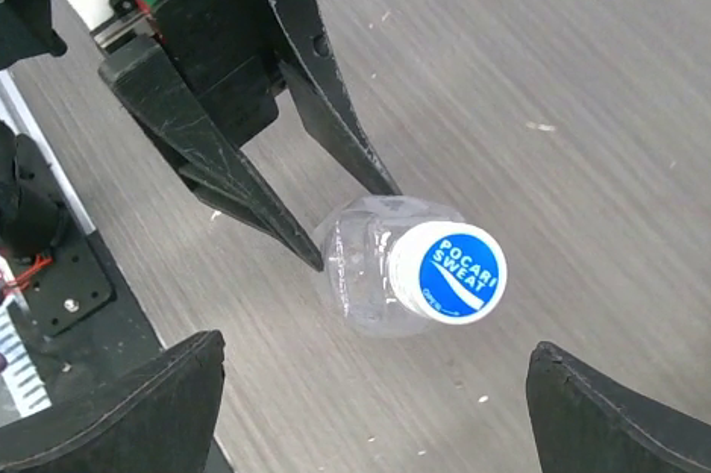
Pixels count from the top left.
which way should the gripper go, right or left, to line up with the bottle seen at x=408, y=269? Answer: right
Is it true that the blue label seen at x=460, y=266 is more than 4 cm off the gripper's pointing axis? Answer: no
